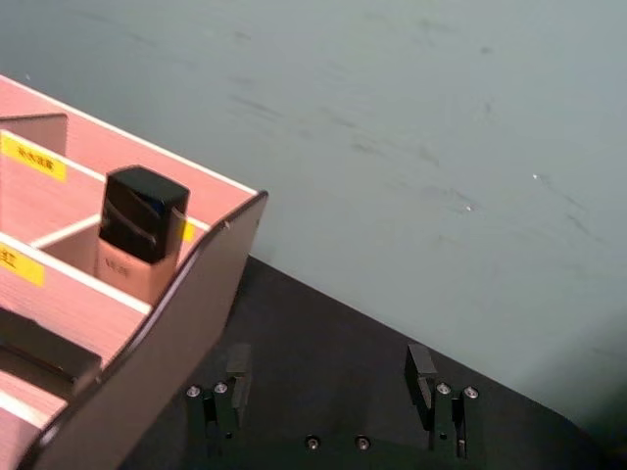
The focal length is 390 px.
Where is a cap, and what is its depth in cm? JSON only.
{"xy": [144, 206], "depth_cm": 19.8}
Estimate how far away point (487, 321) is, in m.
0.413
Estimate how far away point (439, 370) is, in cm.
40.1
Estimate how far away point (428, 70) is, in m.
0.348
